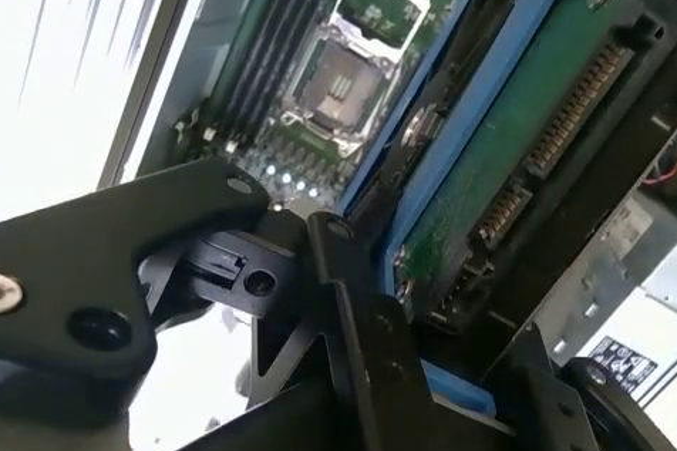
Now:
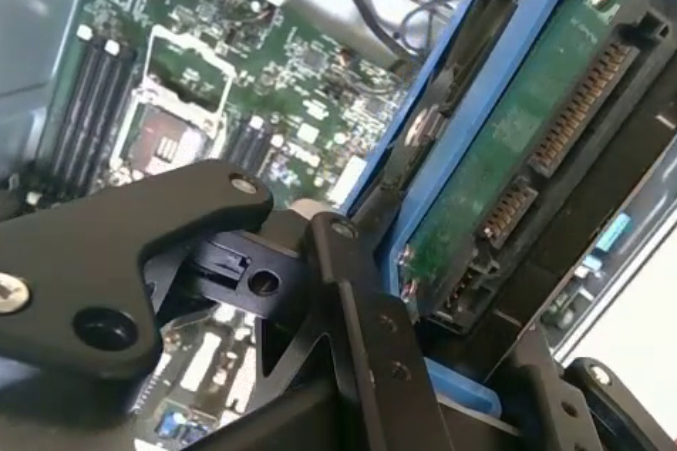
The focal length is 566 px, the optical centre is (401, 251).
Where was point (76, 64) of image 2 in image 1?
[264, 0]
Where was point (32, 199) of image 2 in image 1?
[208, 135]
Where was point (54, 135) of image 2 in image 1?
[233, 72]
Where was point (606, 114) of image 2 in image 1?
moved
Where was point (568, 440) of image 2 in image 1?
on the gripper
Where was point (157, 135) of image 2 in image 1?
[333, 74]
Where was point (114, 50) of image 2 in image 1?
out of view
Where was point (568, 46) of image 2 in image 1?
moved
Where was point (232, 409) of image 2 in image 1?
hidden
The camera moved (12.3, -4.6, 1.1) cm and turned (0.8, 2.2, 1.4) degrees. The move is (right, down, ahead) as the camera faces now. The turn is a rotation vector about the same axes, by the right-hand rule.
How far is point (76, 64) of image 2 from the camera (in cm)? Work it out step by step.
Match in image 1: (264, 0)
Lens distortion: small
Without the rotation = (264, 0) rotated by (-0.8, -2.2, -1.4) degrees = (236, 11)
Parallax in x = 236 - 76 = 160 px
Pixels from centre = 236 - 401 = -165 px
Depth = (focal length * move right - pixels from centre * move ahead) / parallax = (566 * 12.3 - (-165) * 1.1) / 160 = (6961.8 - (-181.5)) / 160 = 7143.3 / 160 = 44.6 cm
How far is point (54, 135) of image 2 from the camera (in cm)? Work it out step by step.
Match in image 1: (233, 72)
Lens distortion: small
Without the rotation = (233, 72) rotated by (-0.8, -2.2, -1.4) degrees = (206, 83)
Parallax in x = 206 - 54 = 152 px
Pixels from centre = 206 - 401 = -195 px
Depth = (focal length * move right - pixels from centre * move ahead) / parallax = (566 * 12.3 - (-195) * 1.1) / 152 = (6961.8 - (-214.5)) / 152 = 7176.3 / 152 = 47.2 cm
